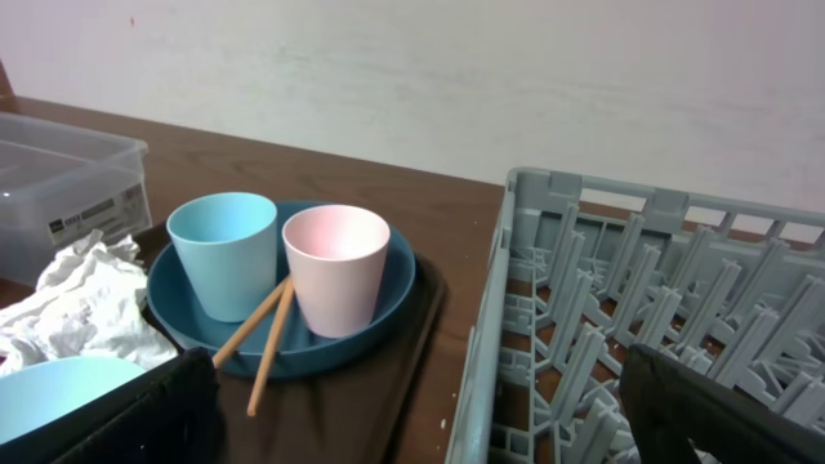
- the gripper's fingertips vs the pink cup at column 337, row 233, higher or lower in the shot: lower
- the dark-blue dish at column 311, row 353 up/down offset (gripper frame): down: 0.111 m
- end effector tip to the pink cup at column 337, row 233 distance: 0.241 m
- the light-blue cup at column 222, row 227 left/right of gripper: left
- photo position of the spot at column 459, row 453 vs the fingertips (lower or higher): lower
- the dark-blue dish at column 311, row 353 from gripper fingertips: 0.187 m
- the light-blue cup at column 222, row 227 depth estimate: 0.332 m
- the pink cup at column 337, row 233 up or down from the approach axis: down
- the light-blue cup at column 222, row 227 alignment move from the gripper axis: left: 0.150 m, then down: 0.065 m
